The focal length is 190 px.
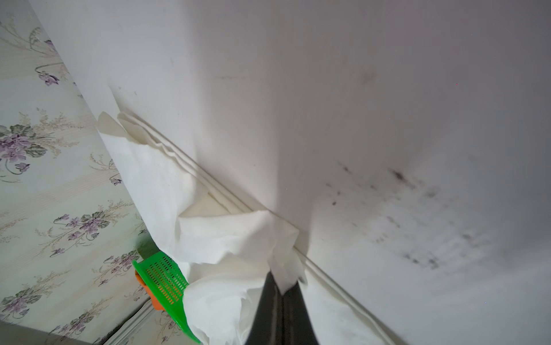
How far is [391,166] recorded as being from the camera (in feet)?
0.20

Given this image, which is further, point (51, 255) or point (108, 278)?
point (108, 278)

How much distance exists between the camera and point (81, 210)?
1.520 ft

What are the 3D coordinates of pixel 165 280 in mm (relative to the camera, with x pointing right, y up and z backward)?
(-321, -293, -558)

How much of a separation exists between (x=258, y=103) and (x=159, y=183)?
0.17m

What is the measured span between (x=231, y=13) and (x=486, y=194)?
9.6cm

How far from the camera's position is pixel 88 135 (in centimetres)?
40.3

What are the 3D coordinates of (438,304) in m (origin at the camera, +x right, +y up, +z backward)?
(0.064, -0.049, -0.076)

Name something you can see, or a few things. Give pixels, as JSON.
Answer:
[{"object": "leg", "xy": [285, 256]}]

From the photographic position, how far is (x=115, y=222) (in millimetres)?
548

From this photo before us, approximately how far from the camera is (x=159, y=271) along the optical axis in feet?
1.88

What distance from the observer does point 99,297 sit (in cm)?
63.7

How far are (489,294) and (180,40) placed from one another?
0.15 m

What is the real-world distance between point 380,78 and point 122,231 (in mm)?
744

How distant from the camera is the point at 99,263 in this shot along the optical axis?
57.3cm

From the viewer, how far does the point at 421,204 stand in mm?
62

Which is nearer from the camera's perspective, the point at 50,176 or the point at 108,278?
the point at 50,176

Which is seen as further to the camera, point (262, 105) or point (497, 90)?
point (262, 105)
